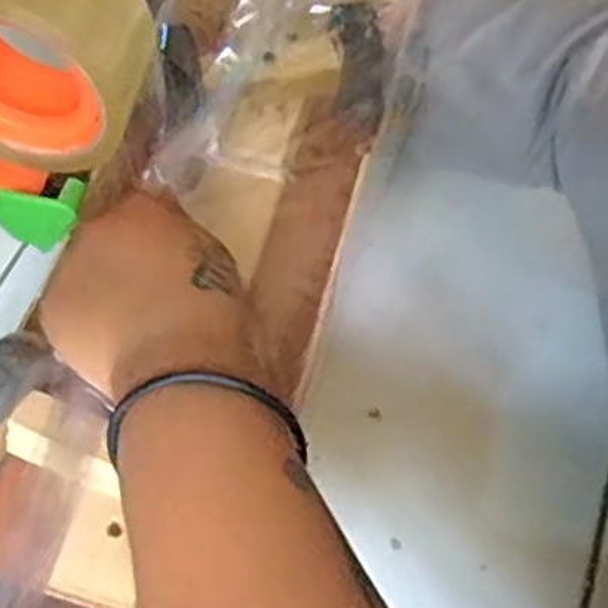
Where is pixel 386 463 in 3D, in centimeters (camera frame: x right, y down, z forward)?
(4.9, 9.5, 52.3)

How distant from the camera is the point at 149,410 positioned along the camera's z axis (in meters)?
0.27

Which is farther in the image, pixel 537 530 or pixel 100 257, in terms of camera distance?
pixel 537 530

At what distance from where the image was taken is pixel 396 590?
485 mm

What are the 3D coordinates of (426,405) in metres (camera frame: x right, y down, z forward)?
(0.075, 0.063, 0.544)

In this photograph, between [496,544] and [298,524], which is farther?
[496,544]

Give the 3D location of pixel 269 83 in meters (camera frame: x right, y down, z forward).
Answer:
(-0.018, -0.114, 0.456)

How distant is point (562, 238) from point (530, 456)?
0.14 meters

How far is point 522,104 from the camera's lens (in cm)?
53.2

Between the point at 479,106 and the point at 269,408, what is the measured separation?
0.33 meters

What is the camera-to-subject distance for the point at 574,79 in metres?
0.52

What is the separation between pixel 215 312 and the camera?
0.992ft

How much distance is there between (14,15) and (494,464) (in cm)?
35.8

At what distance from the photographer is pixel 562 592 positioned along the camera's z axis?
1.595 feet

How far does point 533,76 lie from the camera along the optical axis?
525 millimetres

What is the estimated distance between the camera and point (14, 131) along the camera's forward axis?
1.211 ft

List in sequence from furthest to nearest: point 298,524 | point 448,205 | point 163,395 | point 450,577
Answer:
1. point 448,205
2. point 450,577
3. point 163,395
4. point 298,524

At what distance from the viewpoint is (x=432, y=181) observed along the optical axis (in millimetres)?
587

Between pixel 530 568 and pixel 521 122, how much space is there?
0.26m

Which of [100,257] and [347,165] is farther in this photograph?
[347,165]

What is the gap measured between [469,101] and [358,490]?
24.5 cm

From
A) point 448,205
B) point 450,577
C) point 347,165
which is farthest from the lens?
point 448,205
